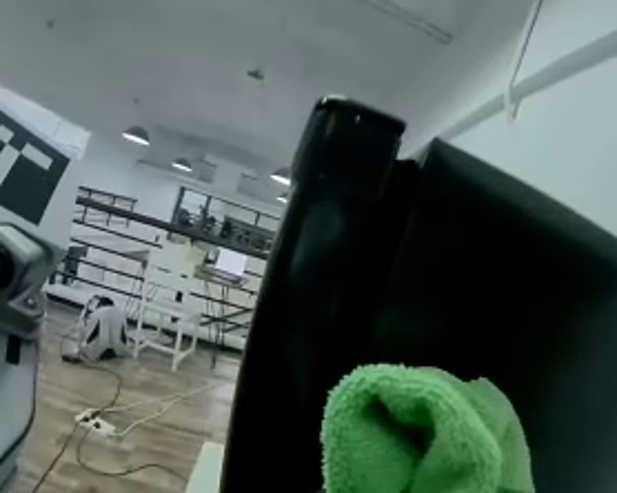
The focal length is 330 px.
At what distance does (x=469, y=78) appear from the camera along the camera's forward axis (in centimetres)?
179.1

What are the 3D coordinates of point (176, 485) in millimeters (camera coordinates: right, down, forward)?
(-649, 980, 1269)

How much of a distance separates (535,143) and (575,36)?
425 millimetres

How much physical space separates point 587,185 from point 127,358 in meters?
2.837

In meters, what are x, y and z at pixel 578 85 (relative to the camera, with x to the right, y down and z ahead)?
(0.840, -0.609, 0.882)

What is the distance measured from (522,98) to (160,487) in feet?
7.339

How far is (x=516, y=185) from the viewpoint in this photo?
10.4 cm

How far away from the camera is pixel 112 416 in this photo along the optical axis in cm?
165.4

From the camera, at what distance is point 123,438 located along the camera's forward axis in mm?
1500

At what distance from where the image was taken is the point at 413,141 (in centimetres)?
244.2

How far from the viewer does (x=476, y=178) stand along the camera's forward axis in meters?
0.104

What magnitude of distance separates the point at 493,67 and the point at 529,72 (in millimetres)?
467

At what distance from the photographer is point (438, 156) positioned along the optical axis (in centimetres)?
10.6

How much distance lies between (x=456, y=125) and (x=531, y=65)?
627 millimetres

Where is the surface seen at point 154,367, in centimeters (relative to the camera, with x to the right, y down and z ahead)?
(-116.0, 81.3, 238.2)

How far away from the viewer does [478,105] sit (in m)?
1.506

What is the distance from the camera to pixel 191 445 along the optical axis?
159.5 cm
